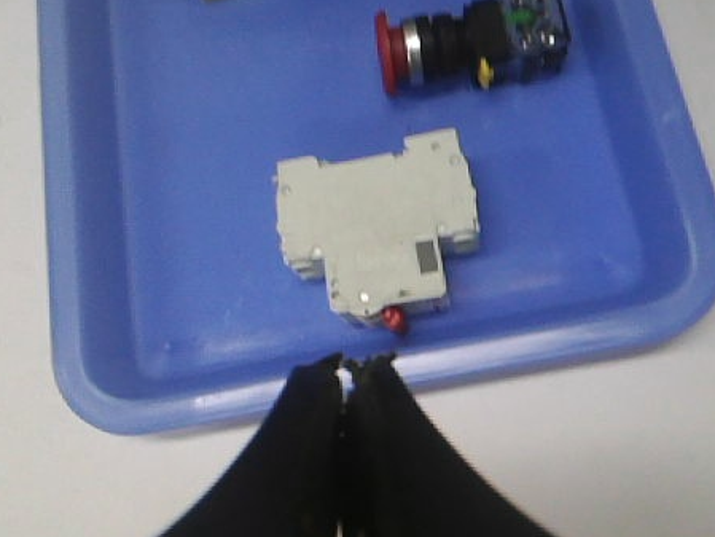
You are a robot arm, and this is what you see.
How far back from the lens is pixel 671,201? Round it. Roughly 12in from the viewpoint.
Range to pixel 239,270? Round it. It's about 13in away.
Quick one: depth of pixel 430,67? Round it. Somewhere near 13in.
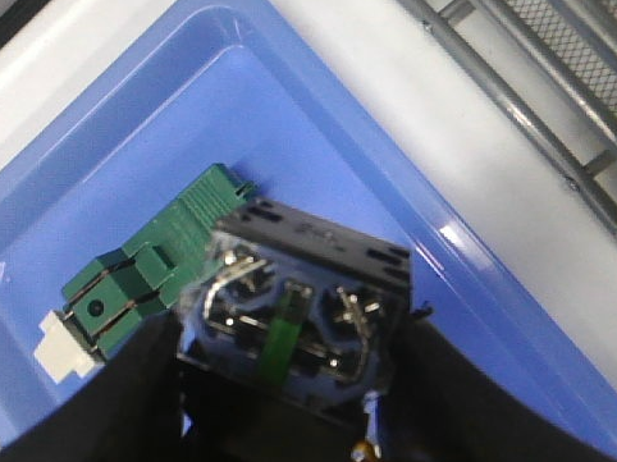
How far back from the lens is pixel 168,388? Round it. Roughly 4in from the viewpoint.
Range to pixel 444,135? Round it. It's about 12in away.
Quick one: depth of pixel 228,170? Round it. Somewhere near 12in.
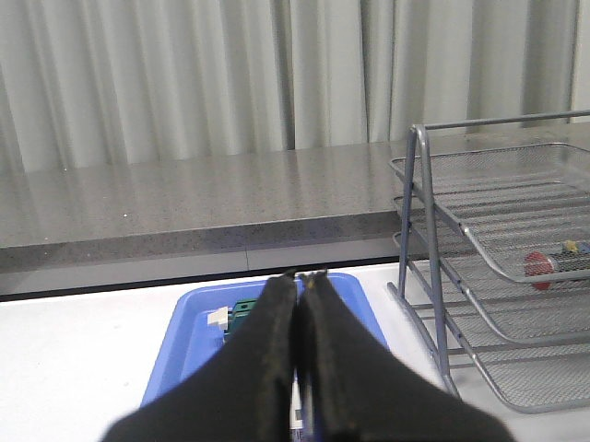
How far back from the lens is pixel 264,36? Round it. Roughly 46in from the viewpoint.
Range to pixel 315,126? Round it. It's about 50in away.
Quick one: depth of pixel 343,131? Round it. Somewhere near 50in.
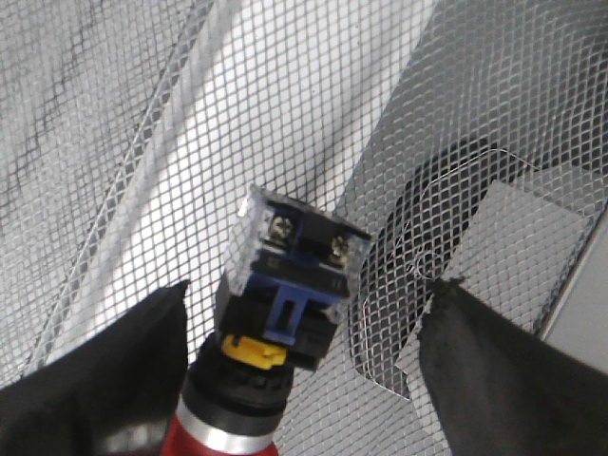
How far back from the lens is pixel 464,416? Round it. Roughly 4in from the viewpoint.
Range to pixel 203,394? Round it. It's about 6in away.
Quick one: depth of pixel 284,233? Round it. Somewhere near 6in.
